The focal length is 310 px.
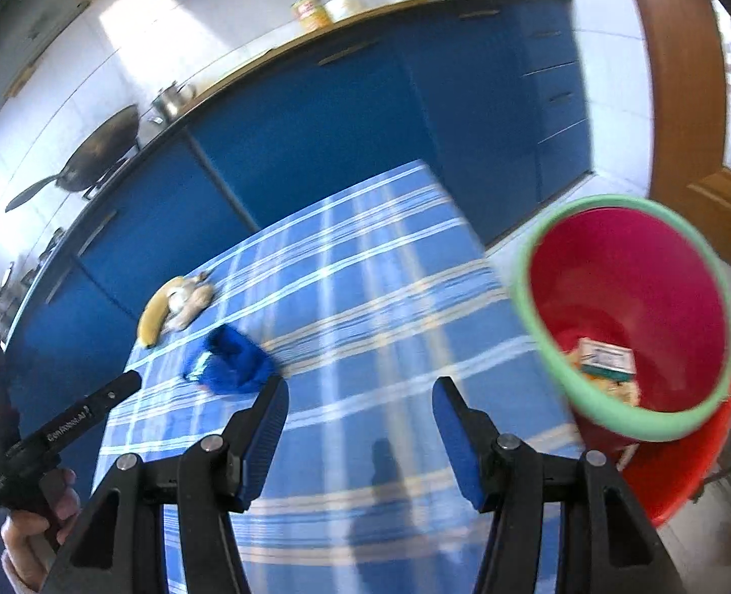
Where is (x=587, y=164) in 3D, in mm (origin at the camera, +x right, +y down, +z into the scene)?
(925, -558, 963)

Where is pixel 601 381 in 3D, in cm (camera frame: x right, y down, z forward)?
(33.3, 11.8, 33.3)

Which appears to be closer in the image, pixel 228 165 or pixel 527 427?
pixel 527 427

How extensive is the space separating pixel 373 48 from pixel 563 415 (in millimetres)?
702

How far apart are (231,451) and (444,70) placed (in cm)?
80.9

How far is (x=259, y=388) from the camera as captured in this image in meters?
0.248

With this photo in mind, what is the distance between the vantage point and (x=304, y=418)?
0.218m

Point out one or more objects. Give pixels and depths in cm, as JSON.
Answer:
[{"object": "small carton", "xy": [606, 357], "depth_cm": 33.2}]

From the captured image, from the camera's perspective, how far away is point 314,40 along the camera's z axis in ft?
1.488

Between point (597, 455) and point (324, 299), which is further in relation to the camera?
point (324, 299)

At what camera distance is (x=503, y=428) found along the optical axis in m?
0.158

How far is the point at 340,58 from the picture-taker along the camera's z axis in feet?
1.627

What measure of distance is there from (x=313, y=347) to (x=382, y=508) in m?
0.148

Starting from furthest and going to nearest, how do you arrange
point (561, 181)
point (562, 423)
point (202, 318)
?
point (561, 181) → point (202, 318) → point (562, 423)

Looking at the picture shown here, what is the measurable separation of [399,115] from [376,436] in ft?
2.187

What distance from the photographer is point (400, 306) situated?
0.253 metres

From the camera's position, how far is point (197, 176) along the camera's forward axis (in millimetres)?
523

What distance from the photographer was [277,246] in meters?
0.413
